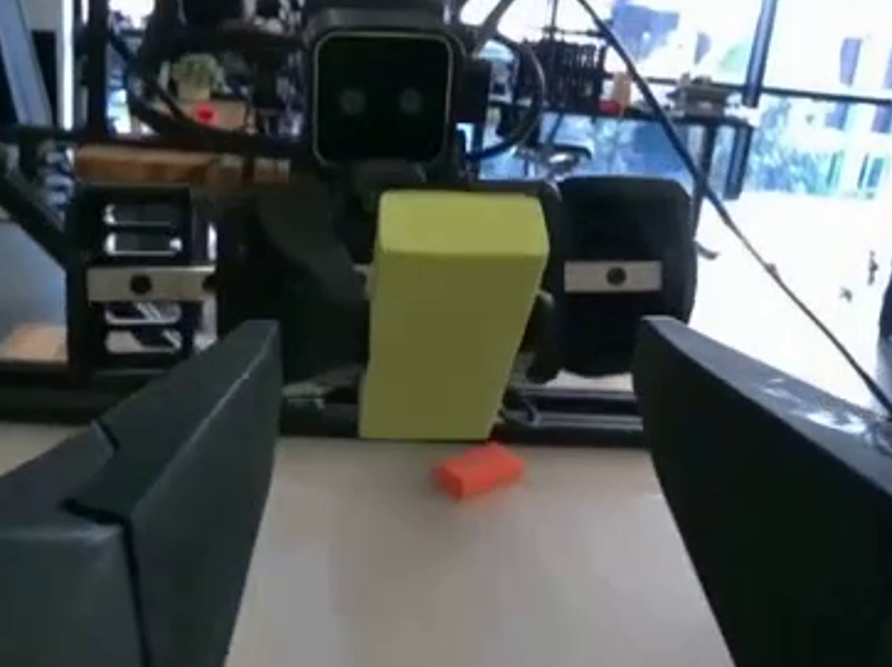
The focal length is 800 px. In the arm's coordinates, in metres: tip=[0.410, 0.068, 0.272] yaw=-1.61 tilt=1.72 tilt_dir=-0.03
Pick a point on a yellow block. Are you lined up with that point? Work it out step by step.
Yellow block: pixel (464, 242)
Going straight down, the gripper lands: below the image
Offset right in the image ≈ 0.001 m
Offset up in the image ≈ 0.037 m
Image right, in the arm's axes = (cos(yaw), sin(yaw)) = (cos(-1.61), sin(-1.61)) = (-0.039, -0.999)
Image up, in the arm's axes = (-sin(yaw), cos(yaw)) = (0.999, -0.039)
Move = offset right * image right + offset up * image up = 0.001 * (-0.039, -0.999) + 0.037 * (0.999, -0.039) = (0.037, -0.002) m
Target = tip + move = (0.410, 0.068) + (0.037, -0.002) = (0.447, 0.066) m
Distance to move = sqrt(0.037^2 + (-0.002)^2) = 0.037 m
Lined up (within 0.02 m)? 0.037 >= 0.02, so no
